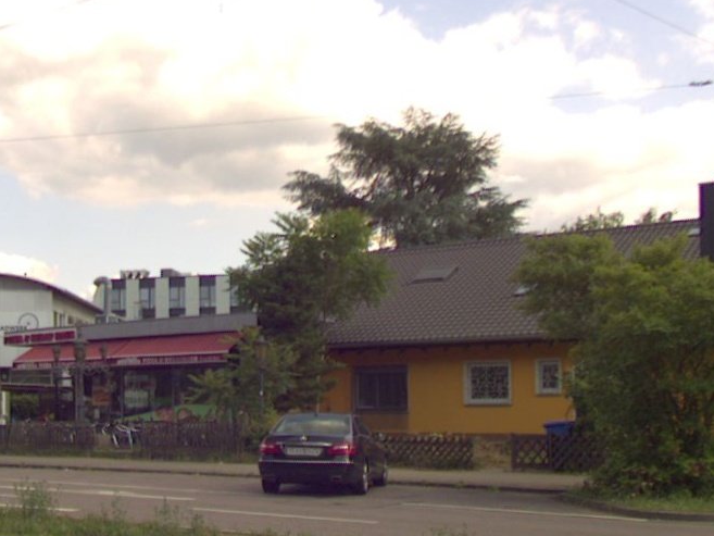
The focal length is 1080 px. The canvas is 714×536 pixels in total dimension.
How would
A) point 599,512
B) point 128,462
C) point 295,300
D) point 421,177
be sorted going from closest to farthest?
1. point 599,512
2. point 128,462
3. point 295,300
4. point 421,177

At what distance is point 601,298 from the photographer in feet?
61.8

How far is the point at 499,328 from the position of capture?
108 feet

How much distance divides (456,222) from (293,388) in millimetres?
30607

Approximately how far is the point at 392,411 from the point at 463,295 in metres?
4.84

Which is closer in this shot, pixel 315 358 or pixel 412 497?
pixel 412 497

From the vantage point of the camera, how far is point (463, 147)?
61618mm

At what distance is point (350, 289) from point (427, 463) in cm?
964

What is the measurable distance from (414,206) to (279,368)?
111 ft

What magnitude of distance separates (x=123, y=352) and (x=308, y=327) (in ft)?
21.9

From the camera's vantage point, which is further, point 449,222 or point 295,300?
point 449,222

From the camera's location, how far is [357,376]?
35500mm

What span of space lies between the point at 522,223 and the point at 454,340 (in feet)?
115

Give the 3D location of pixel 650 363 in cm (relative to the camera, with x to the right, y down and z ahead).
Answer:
(465, 156, 1873)

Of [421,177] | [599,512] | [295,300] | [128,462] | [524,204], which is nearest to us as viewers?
[599,512]

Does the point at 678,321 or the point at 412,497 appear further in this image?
the point at 412,497

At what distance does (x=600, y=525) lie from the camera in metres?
15.1

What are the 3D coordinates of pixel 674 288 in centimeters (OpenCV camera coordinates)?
(496, 37, 1866)

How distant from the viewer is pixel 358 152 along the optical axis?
62345mm

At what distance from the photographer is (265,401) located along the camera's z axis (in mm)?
29144

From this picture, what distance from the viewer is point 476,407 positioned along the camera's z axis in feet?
110

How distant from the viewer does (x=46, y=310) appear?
65.8 m

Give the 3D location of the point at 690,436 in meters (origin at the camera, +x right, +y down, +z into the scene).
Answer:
(5.26, 2.67, 18.56)
